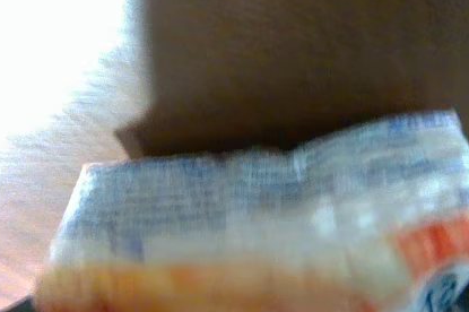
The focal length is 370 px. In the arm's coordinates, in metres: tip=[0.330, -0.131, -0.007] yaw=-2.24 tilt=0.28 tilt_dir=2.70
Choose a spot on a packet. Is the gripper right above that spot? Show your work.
Packet: at (342, 230)
Spot straight below the gripper: (277, 228)
Offset right in the image ~ 0.009 m
Offset up in the image ~ 0.034 m
Image right, in the arm's axes = (cos(yaw), sin(yaw)) = (cos(-2.24), sin(-2.24)) = (-0.620, -0.784)
Image up, in the arm's axes = (-sin(yaw), cos(yaw)) = (0.784, -0.620)
Move = offset right * image right + offset up * image up = 0.009 * (-0.620, -0.784) + 0.034 * (0.784, -0.620) = (0.021, -0.028) m
Target = tip + move = (0.330, -0.131) + (0.021, -0.028) = (0.351, -0.159) m
Length of the move = sqrt(0.021**2 + (-0.028)**2) = 0.035 m
Lined up (within 0.02 m)? 0.035 >= 0.02, so no
